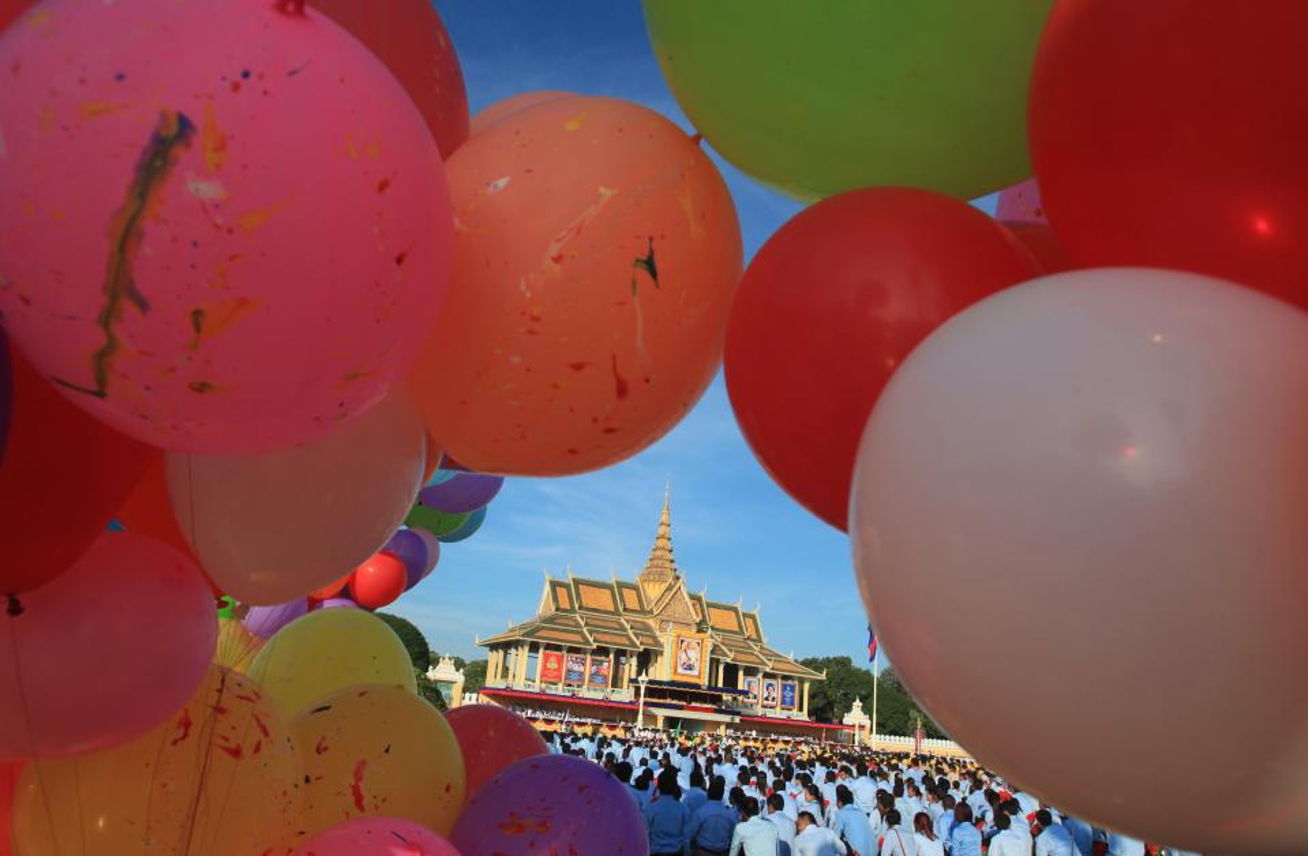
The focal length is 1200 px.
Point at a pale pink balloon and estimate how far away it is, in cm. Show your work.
Location: (302, 503)
Endpoints: (192, 547), (424, 454)
Size in the image = √((424 − 192)² + (547 − 454)²) = 250 px
Real size ≈ 33.2 cm
Distance from the camera = focal length × real size / size in the image = 1200 × 33.2 / 250 = 159.4 cm
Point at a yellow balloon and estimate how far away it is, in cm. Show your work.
Location: (378, 759)
Endpoints: (296, 742), (463, 777)
Size in the image = √((463 − 296)² + (777 − 742)²) = 171 px
Real size ≈ 27.2 cm
Distance from the camera = focal length × real size / size in the image = 1200 × 27.2 / 171 = 190.9 cm
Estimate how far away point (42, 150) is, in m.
1.114
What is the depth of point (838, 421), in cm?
132.2
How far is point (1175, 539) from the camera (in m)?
0.974
